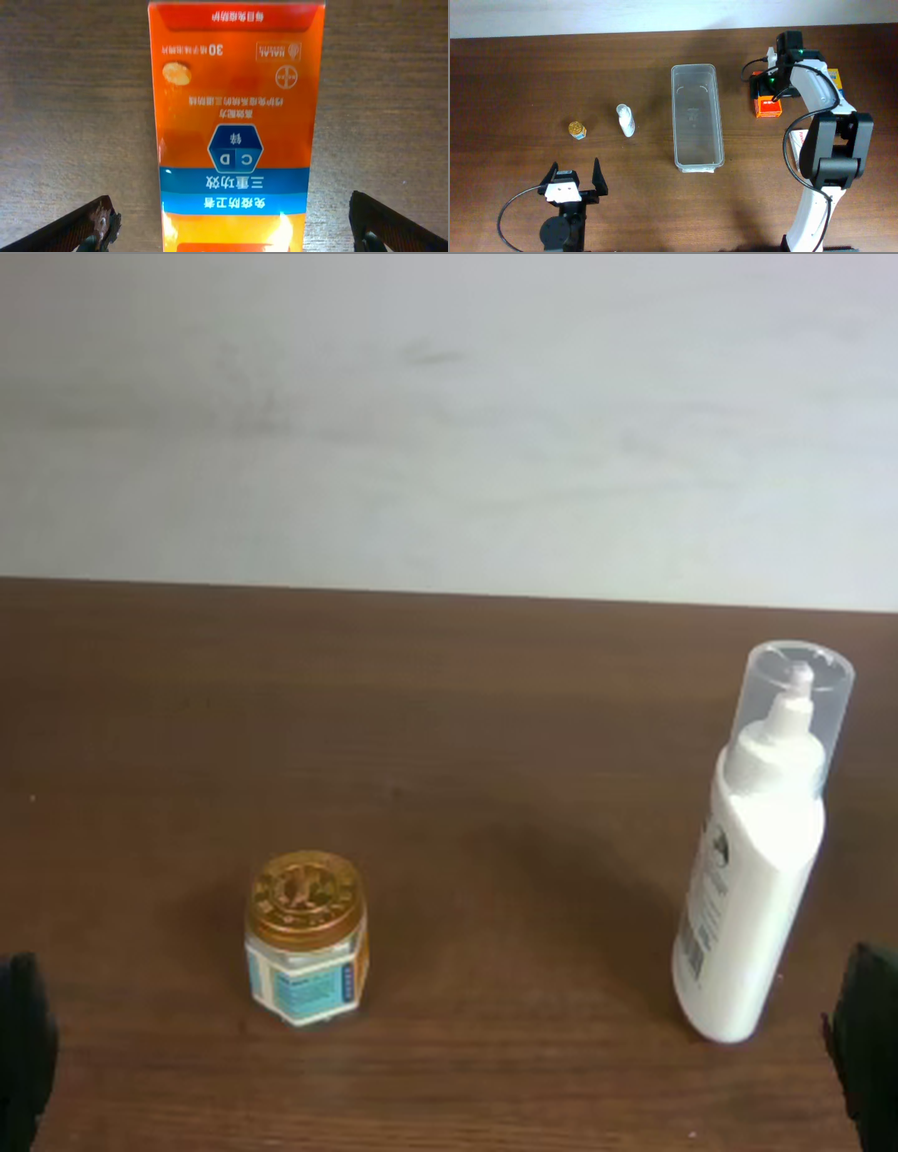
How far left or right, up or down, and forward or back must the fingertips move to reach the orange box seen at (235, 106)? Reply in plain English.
The orange box seen at (235, 106) is 0.5 cm to the right, 3.9 cm up and 1.8 cm forward.
